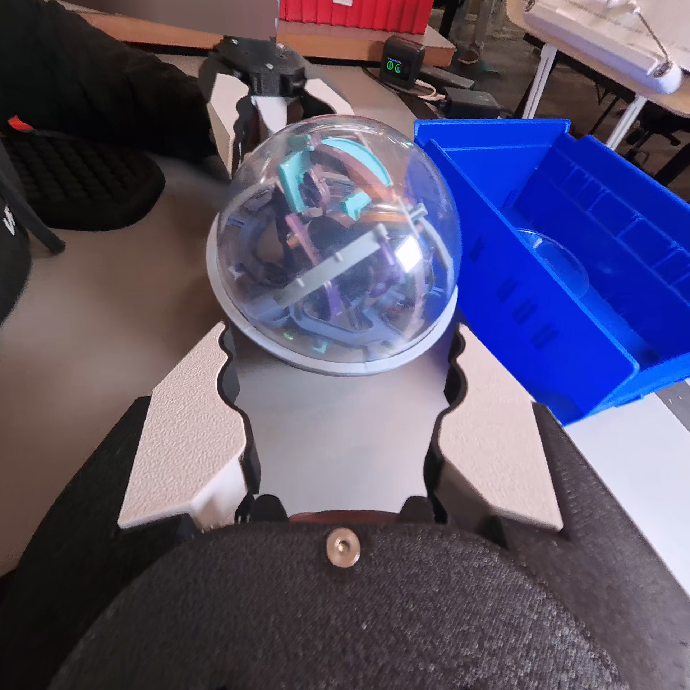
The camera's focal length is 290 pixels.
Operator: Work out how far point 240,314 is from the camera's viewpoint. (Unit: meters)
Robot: about 0.138 m
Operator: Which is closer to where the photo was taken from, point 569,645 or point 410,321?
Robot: point 569,645
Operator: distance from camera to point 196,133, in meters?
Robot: about 0.336 m
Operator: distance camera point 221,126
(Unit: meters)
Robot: about 0.205 m
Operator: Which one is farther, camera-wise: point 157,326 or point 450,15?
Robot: point 450,15
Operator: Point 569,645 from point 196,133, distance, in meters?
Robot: about 0.460 m
